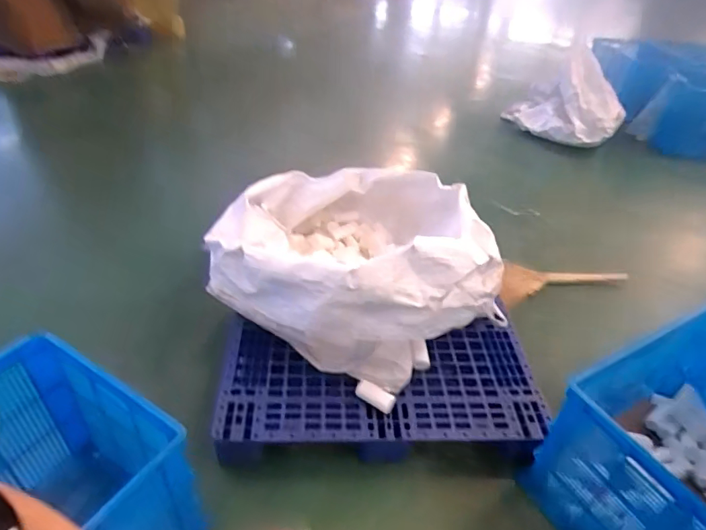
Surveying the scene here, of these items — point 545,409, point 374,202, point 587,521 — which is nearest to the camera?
point 587,521

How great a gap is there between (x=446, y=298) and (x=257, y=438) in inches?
27.95

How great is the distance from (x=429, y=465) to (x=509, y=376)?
426 millimetres

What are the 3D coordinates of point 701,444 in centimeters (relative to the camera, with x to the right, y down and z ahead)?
(113.3, 58.2, 157.4)

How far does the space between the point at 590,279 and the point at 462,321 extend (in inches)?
44.58

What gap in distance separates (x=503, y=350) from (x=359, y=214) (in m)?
0.826

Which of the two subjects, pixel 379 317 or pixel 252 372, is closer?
pixel 379 317

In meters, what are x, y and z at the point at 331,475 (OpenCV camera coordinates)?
(-0.068, 0.674, 1.547)

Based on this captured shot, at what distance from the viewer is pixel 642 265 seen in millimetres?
2407

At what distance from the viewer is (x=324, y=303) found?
4.700 feet

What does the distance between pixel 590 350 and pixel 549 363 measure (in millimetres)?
160

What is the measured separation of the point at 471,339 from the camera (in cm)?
179.9

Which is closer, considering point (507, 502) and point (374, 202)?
point (507, 502)

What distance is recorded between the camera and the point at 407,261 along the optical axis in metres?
1.434

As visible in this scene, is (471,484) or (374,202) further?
(374,202)

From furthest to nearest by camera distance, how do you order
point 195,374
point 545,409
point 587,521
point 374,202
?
1. point 195,374
2. point 374,202
3. point 545,409
4. point 587,521

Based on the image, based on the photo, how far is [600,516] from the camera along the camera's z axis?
1.340 meters

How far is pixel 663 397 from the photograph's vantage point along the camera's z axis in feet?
5.813

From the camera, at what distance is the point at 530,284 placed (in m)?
2.228

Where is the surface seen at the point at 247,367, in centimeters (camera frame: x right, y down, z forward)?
(-36.0, 34.8, 164.4)

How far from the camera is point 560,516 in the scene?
1410 mm

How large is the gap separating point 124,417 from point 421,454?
886 millimetres

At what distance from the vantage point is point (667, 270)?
92.86 inches
